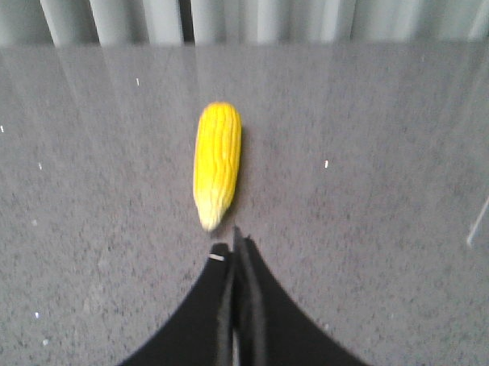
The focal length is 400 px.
<question>Could you estimate how far the corn @ (219, 135) is from the fingertips of the gripper?
(A) 20.6 cm (B) 50.1 cm (C) 32.2 cm</question>
<answer>(C) 32.2 cm</answer>
